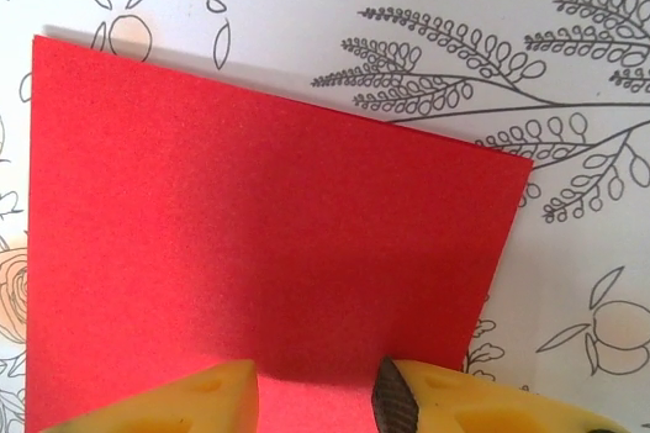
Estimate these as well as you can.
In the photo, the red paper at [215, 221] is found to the left of the gripper.
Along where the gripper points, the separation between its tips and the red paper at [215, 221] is 0.012 meters.
